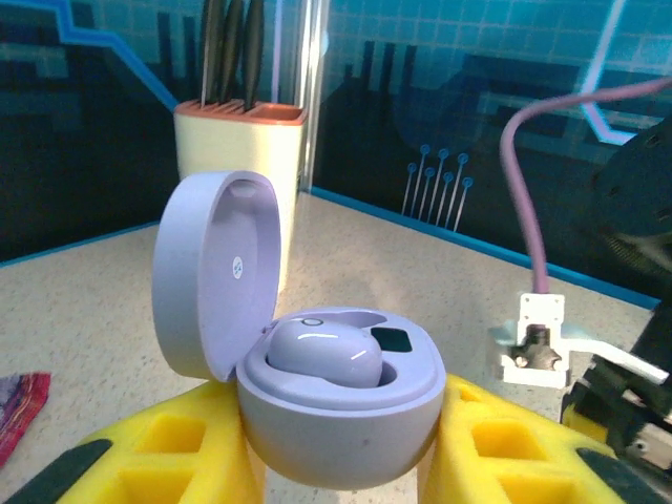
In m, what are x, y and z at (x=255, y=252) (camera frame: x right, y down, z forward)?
(-0.020, 0.000, 0.101)

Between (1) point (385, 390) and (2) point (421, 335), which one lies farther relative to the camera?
(2) point (421, 335)

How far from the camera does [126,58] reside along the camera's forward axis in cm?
55.4

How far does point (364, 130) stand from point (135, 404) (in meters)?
0.654

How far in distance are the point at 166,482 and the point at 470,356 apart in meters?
0.413

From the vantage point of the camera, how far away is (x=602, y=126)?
594 mm

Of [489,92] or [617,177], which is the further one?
[489,92]

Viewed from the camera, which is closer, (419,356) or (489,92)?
(419,356)

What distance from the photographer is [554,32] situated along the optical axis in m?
0.593

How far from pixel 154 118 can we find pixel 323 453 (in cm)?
66.0

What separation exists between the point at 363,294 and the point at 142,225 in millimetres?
384

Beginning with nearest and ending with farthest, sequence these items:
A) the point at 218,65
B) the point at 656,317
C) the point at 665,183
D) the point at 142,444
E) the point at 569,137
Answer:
the point at 142,444 → the point at 665,183 → the point at 656,317 → the point at 218,65 → the point at 569,137

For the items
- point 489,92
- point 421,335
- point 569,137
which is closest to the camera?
point 421,335

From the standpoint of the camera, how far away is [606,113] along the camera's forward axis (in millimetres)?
587

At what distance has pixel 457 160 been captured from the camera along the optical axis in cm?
73.1

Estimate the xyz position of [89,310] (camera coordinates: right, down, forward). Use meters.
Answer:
(-0.257, 0.061, 0.424)

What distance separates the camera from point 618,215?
0.597ft

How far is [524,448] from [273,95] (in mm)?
824

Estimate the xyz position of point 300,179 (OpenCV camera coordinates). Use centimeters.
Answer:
(-7.8, -16.1, 91.0)

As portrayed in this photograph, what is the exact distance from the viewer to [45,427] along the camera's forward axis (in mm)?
294

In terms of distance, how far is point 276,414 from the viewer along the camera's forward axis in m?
0.062

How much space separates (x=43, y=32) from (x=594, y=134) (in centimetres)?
74.1

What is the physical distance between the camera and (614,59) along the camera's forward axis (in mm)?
563
